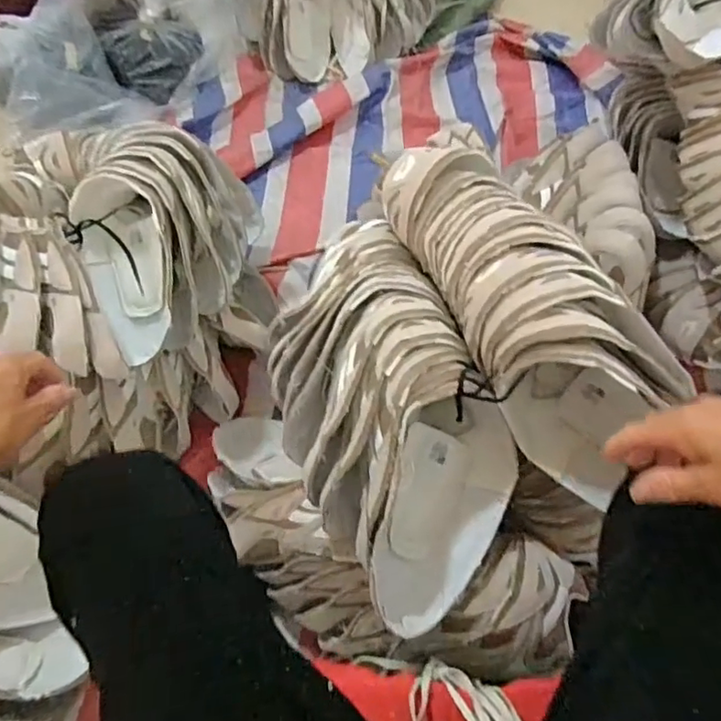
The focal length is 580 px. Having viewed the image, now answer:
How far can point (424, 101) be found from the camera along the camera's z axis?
1.203 metres

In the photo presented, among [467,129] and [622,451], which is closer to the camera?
[622,451]

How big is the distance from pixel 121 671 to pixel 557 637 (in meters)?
0.425

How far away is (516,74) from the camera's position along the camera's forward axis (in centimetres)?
126.7

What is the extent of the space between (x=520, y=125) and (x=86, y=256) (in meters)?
0.898

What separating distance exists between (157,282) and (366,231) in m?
0.280

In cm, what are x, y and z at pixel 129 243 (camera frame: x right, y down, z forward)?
(-31.0, -15.9, 77.8)

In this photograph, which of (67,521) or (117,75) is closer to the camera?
(67,521)

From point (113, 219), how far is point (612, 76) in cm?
100.1

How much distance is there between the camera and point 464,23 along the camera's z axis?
4.315 ft

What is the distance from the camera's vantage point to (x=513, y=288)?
0.577 meters

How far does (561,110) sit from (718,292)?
0.605 m

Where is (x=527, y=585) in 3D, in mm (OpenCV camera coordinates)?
(172, 230, 599)

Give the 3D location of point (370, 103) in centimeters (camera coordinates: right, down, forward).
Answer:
(2.3, -54.6, 119.9)

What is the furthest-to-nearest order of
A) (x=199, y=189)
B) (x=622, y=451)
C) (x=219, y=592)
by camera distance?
(x=199, y=189)
(x=219, y=592)
(x=622, y=451)

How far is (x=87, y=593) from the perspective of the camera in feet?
1.307

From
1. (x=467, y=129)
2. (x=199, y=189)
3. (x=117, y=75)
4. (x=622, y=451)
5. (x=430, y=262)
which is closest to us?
(x=622, y=451)

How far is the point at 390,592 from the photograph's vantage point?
0.587m

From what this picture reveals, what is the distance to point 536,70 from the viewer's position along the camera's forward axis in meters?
1.271

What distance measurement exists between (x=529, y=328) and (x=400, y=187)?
26.2cm

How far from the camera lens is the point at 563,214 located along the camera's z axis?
866 mm

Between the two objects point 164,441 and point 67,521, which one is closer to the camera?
point 67,521

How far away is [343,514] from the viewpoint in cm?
62.9
